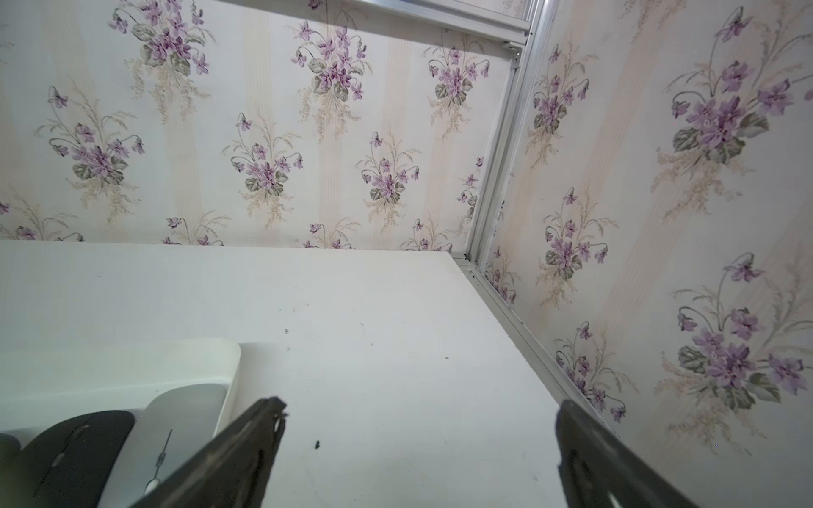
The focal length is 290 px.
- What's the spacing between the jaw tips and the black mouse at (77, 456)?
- 258mm
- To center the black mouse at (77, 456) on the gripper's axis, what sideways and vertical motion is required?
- left by 226mm and down by 113mm
